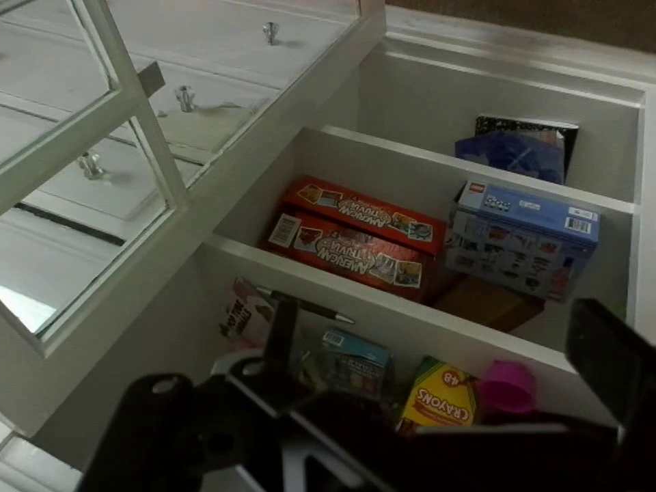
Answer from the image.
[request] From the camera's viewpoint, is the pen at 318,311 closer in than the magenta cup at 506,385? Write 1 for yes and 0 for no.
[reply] 0
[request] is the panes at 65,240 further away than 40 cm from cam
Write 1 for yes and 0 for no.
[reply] 1
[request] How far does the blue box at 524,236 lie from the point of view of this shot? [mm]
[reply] 700 mm.
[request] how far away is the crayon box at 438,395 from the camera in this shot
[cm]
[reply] 56.2 cm.
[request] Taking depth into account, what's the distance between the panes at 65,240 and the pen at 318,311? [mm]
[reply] 298 mm.
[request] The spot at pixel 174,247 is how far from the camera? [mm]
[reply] 555 mm.
